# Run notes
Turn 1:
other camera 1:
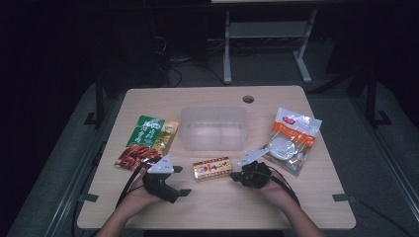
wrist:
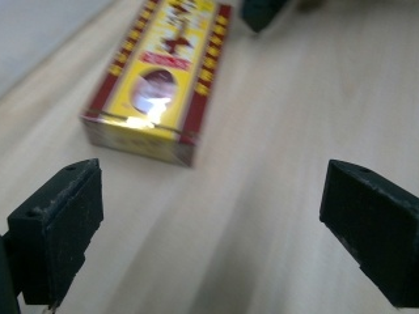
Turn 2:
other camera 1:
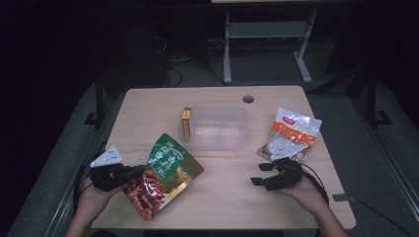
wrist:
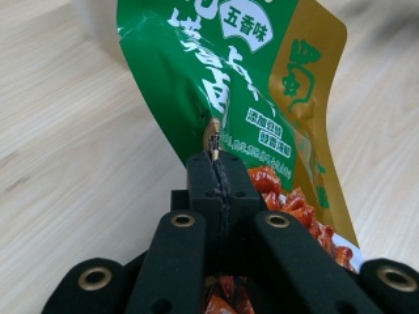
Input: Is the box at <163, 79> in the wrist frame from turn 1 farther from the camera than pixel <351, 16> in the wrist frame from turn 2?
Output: no
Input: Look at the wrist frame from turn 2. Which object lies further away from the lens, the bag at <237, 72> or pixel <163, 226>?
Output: the bag at <237, 72>
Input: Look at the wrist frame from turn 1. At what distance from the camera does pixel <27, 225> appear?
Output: 5.8 centimeters
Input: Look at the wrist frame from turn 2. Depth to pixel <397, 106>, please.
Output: 29.2 centimeters
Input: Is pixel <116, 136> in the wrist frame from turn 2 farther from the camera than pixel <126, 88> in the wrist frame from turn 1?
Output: yes
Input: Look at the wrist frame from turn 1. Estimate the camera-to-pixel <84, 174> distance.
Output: 8.0 centimeters
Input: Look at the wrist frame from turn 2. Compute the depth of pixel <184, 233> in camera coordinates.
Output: 6.5 centimeters
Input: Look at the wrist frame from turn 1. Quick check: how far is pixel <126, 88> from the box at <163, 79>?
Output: 2.0 centimeters
